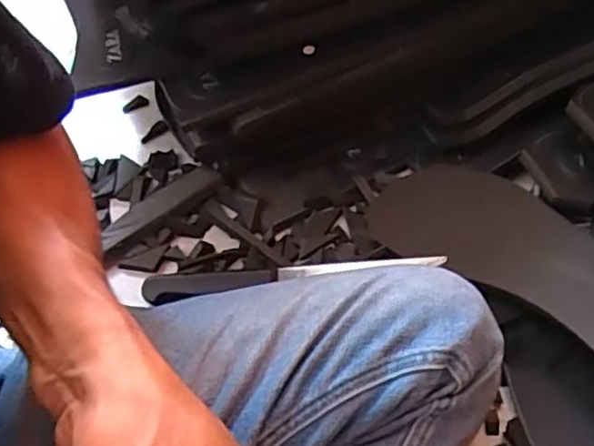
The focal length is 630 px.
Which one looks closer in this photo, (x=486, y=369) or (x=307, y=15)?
(x=486, y=369)

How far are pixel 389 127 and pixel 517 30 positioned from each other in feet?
0.488

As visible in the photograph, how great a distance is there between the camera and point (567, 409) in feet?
1.502

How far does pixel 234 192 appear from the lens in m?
0.614

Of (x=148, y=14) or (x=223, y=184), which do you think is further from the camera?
(x=223, y=184)

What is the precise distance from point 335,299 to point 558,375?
0.197 m

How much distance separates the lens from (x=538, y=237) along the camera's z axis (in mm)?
467

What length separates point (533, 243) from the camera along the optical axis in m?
0.466

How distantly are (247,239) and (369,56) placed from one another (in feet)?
0.647

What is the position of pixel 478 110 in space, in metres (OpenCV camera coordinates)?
(0.159, -0.098, 0.548)

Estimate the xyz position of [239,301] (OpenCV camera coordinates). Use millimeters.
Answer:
(-38, 52, 426)

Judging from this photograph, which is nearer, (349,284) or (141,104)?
(349,284)

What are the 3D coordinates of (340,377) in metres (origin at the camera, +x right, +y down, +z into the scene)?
(0.025, 0.090, 0.368)

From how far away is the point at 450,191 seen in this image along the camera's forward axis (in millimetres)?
541

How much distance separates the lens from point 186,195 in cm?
60.9

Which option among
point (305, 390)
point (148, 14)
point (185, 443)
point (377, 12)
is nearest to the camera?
point (185, 443)

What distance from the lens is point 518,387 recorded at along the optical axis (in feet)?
1.564

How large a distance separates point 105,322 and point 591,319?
325 millimetres

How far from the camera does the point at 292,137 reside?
594mm

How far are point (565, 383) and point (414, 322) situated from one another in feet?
0.554

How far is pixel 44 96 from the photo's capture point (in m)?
0.325

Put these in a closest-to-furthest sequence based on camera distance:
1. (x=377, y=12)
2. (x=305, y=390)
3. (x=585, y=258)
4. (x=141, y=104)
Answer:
1. (x=305, y=390)
2. (x=585, y=258)
3. (x=377, y=12)
4. (x=141, y=104)

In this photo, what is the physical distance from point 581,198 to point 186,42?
13.67 inches
